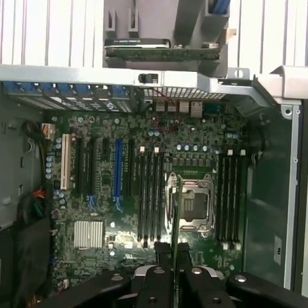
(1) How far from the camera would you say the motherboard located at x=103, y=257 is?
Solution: approx. 40.6 centimetres
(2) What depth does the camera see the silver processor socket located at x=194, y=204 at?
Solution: approx. 40.3 centimetres
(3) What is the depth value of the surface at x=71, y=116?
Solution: approx. 40.8 centimetres
